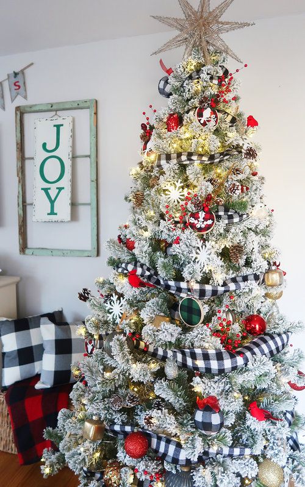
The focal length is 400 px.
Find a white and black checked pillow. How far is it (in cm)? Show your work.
Pixel: (59, 352)
Endpoints: (53, 385), (64, 323)
Apparent span = sqrt((64 - 53)^2 + (385 - 323)^2) = 63 px
Actual span: about 37.7 cm
Distance from the camera = focal length * actual span / apparent span = 400 * 37.7 / 63 = 239.4 cm
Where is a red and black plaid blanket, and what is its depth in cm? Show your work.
Pixel: (33, 415)
Endpoints: (24, 464), (38, 376)
Apparent span = sqrt((38 - 24)^2 + (464 - 376)^2) = 89 px
Actual span: about 50.0 cm
Distance from the camera = focal length * actual span / apparent span = 400 * 50.0 / 89 = 224.7 cm
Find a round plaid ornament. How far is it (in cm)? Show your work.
Pixel: (208, 415)
Endpoints: (206, 397), (211, 434)
Apparent span = sqrt((211 - 206)^2 + (434 - 397)^2) = 37 px
Actual span: about 13.1 cm
Distance from the camera = focal length * actual span / apparent span = 400 * 13.1 / 37 = 141.6 cm
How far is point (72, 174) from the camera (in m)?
2.643
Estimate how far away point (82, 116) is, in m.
2.595
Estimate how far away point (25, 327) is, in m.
2.482
